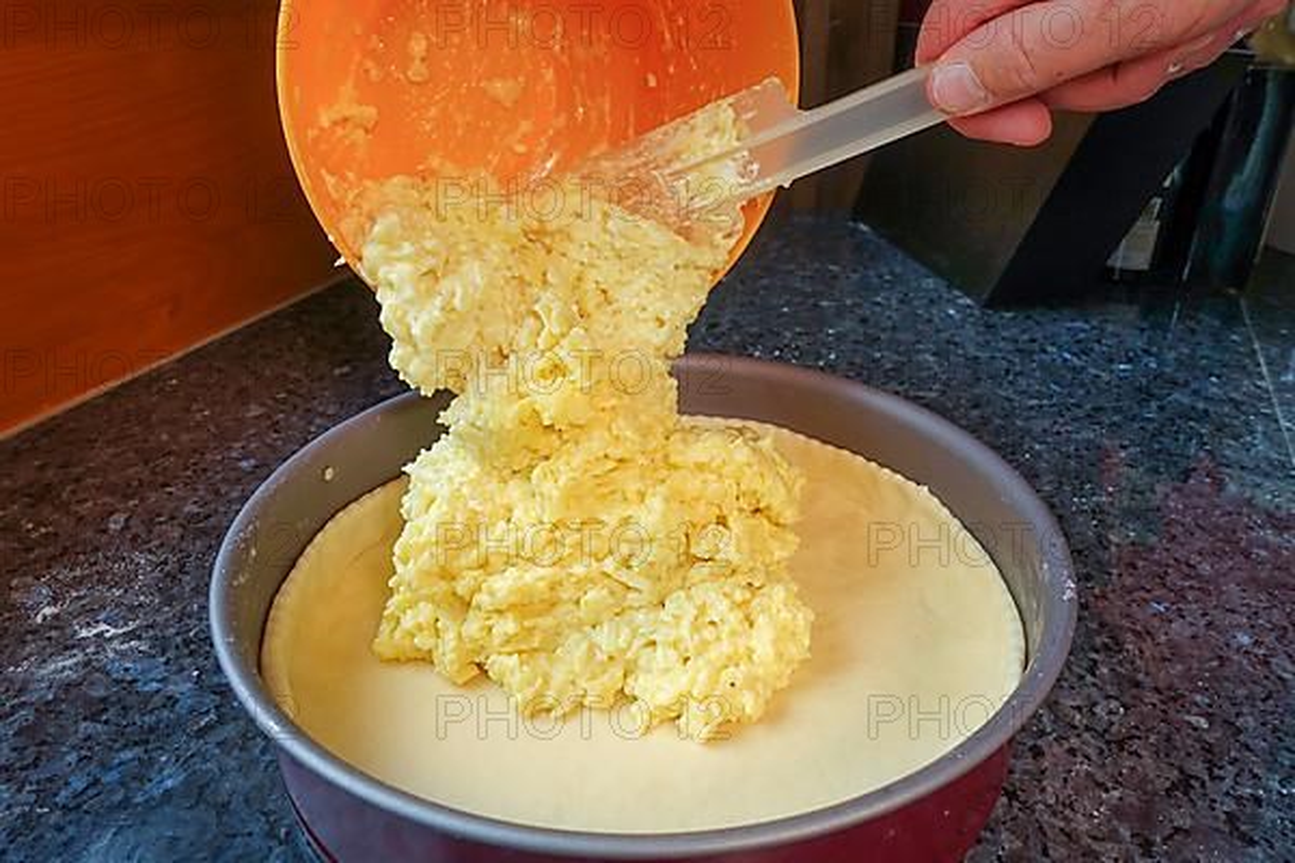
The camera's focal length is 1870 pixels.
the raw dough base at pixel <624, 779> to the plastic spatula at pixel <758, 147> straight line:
201 millimeters
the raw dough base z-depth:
557 millimeters
